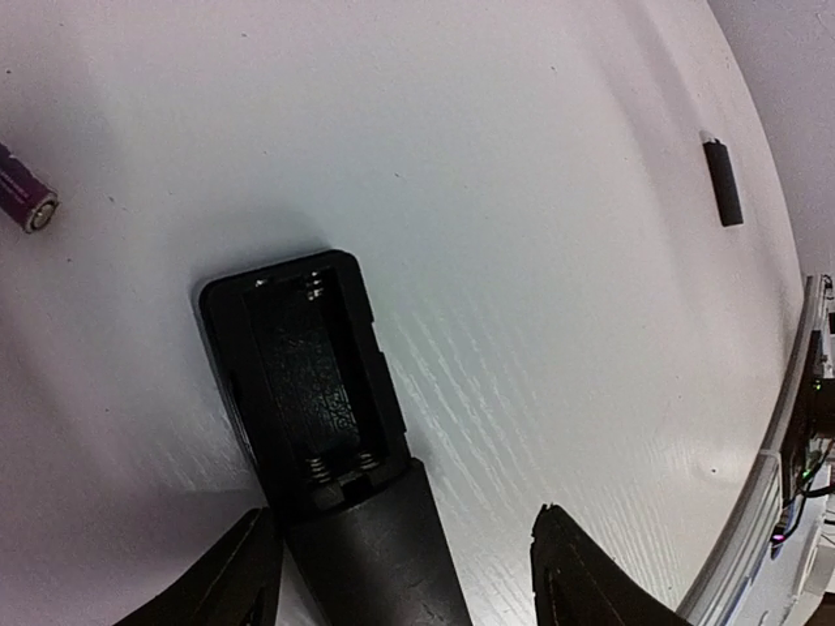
- How far must the fingertips go to be at the purple battery at pixel (28, 201) in cm? Answer in a sentence.
- The gap is 11.1cm.
